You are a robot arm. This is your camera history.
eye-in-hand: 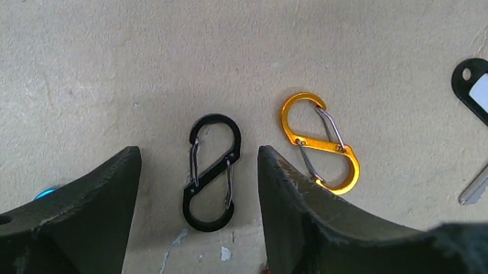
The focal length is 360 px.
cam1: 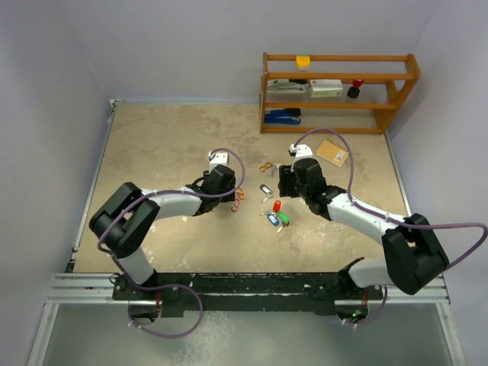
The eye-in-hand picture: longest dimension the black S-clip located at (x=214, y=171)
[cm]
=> 5.2 centimeters or so.
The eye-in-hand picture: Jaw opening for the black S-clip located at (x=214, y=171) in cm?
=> Approximately 1.8 centimeters.
